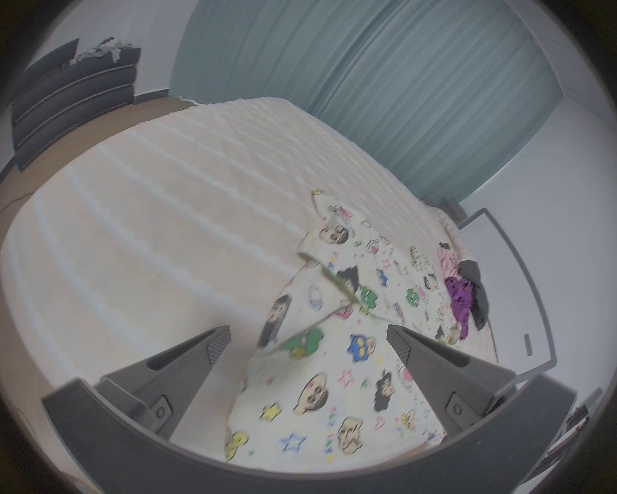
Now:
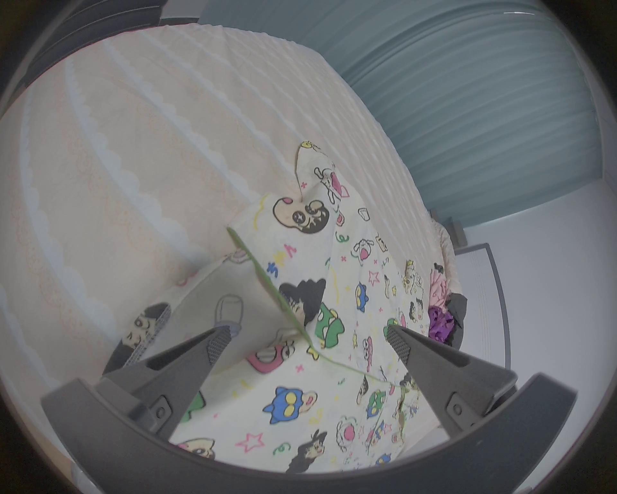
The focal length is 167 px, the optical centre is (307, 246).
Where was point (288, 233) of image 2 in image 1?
[331, 246]
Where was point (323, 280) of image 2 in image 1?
[356, 266]
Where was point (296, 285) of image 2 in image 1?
[344, 271]
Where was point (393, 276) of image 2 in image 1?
[401, 260]
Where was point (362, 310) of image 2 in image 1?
[385, 285]
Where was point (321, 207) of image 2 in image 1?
[343, 228]
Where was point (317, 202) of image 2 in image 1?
[339, 226]
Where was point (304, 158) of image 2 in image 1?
[319, 201]
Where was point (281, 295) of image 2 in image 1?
[339, 277]
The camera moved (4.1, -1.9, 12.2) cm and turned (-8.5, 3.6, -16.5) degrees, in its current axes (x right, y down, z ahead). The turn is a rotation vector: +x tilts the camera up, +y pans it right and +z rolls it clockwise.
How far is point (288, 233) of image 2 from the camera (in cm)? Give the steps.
Same point in image 1: (331, 246)
Lens distortion: small
Without the rotation = (331, 246) rotated by (8.5, -3.6, 16.5) degrees = (323, 227)
Disparity in x = 323 − 288 = 35 px
Pixels from centre = 323 − 307 = 16 px
Depth = (focal length × move right − pixels from centre × move ahead) ÷ disparity = (167 × 4.1 − 16 × 12.2) ÷ 35 = (684.7 − 195.2) ÷ 35 = 489.5 ÷ 35 = 14.0 cm
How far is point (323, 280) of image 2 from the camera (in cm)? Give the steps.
Same point in image 1: (356, 266)
Lens distortion: small
Without the rotation = (356, 266) rotated by (8.5, -3.6, 16.5) degrees = (340, 253)
Disparity in y = 253 − 280 = -27 px
Pixels from centre = 253 − 246 = 7 px
Depth = (focal length × move down − pixels from centre × move ahead) ÷ disparity = (167 × (-1.9) − 7 × 12.2) ÷ (-27) = (-317.3 − 85.4) ÷ (-27) = -402.7 ÷ (-27) = 14.9 cm
